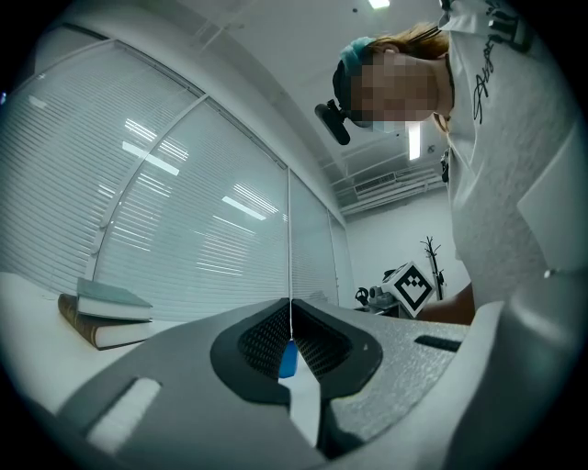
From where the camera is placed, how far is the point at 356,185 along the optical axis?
8.863ft

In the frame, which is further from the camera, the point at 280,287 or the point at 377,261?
the point at 377,261

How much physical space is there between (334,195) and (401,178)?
1523 millimetres

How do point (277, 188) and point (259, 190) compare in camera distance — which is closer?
point (259, 190)

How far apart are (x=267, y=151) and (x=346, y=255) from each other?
7.607ft

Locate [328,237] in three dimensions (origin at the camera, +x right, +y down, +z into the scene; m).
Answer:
(0.530, 0.111, 2.001)

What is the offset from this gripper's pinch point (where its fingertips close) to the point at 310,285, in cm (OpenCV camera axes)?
(16.6, 47.8, 113.3)

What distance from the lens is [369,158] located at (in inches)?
94.46

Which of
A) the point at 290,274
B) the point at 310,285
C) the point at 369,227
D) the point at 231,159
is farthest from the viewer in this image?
the point at 369,227

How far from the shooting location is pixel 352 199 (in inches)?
124.25

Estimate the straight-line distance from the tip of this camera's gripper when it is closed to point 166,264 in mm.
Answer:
614

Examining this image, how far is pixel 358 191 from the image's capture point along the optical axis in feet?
8.777

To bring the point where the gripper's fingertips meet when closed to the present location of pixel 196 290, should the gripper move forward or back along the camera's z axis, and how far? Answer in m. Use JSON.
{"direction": "forward", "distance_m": 0.395}

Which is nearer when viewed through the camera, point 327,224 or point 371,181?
point 327,224

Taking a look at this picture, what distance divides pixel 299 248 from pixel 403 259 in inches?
95.32

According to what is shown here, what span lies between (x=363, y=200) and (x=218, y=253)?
3.009m

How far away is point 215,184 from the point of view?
2.375 feet

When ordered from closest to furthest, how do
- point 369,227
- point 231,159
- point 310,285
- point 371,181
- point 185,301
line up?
point 185,301
point 231,159
point 310,285
point 371,181
point 369,227

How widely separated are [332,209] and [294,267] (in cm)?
176.9

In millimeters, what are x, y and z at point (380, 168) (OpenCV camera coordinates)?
(1915, -1334, 2563)

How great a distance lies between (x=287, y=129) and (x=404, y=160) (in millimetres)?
2473

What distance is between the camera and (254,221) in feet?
3.000

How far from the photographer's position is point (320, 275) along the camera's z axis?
1.451 metres

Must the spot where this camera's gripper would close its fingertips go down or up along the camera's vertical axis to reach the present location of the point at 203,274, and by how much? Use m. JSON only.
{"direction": "down", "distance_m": 0.154}

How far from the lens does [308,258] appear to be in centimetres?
134.4

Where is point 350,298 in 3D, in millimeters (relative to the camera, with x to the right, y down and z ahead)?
(1017, 1215, 2177)

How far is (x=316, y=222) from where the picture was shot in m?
1.775
